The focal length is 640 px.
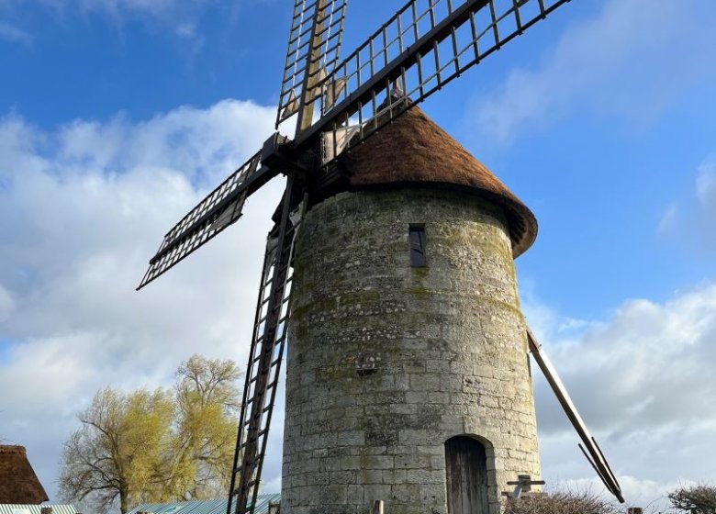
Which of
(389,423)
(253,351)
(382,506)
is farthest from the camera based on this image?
(253,351)

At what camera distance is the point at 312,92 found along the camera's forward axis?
541 inches

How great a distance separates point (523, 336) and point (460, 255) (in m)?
2.02

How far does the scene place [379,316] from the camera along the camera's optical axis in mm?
10680

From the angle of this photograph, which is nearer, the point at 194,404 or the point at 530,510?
the point at 530,510

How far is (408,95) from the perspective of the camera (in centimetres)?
1064

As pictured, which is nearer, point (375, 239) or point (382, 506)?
point (382, 506)

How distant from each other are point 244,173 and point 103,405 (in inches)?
839

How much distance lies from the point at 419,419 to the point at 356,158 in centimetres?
508

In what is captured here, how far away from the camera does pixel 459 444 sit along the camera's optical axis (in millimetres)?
10156

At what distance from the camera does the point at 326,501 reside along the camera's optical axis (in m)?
9.98

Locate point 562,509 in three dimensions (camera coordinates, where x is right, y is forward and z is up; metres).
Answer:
(2.54, 7.96, -3.15)

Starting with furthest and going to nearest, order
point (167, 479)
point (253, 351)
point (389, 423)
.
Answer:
1. point (167, 479)
2. point (253, 351)
3. point (389, 423)

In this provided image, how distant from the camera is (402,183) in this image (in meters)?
11.3

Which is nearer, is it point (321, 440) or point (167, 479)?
point (321, 440)

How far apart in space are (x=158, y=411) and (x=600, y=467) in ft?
73.9

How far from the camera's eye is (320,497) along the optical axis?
10.1 metres

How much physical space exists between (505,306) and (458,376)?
1.89 meters

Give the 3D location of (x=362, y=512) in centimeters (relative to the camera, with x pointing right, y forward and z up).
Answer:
(6, 959, -383)

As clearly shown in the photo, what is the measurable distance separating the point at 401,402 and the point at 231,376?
918 inches

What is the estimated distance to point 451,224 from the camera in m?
11.4

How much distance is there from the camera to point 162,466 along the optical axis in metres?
29.8

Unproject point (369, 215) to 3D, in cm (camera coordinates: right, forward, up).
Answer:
(21, 1145, 75)
